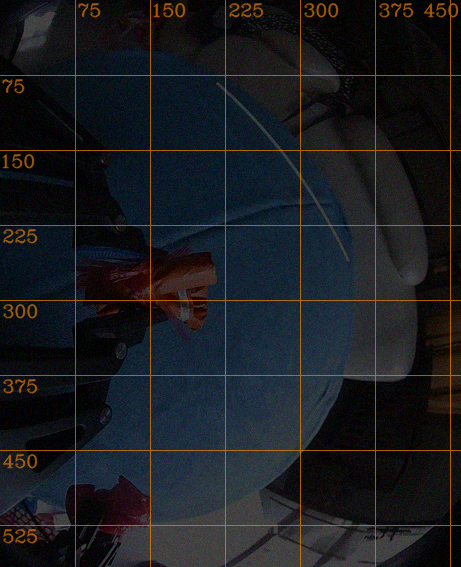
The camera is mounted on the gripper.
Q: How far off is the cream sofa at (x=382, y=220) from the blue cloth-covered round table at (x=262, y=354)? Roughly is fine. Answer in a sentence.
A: The distance is about 51 centimetres.
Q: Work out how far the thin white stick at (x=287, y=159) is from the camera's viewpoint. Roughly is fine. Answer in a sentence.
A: That's 42 centimetres.
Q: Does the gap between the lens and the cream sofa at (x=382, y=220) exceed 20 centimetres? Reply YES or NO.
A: YES
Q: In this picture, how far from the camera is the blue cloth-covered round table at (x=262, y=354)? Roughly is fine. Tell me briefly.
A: Somewhere near 28 centimetres.
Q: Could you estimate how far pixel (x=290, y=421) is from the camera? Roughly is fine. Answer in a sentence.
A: The depth is 30 centimetres.
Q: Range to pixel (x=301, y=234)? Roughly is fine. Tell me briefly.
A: About 39 centimetres.
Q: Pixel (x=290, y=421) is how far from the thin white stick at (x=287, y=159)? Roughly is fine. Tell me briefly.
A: Around 53 centimetres, point to point.
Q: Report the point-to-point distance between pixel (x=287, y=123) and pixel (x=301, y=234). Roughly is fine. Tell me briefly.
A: About 46 centimetres.
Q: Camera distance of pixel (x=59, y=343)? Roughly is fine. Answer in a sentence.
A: Pixel (x=59, y=343) sits about 15 centimetres away.
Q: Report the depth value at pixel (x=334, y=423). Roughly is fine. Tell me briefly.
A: 148 centimetres from the camera.
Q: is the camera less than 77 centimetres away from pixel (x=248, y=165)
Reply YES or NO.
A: YES
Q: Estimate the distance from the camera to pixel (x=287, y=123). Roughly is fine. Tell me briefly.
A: Estimated at 55 centimetres.
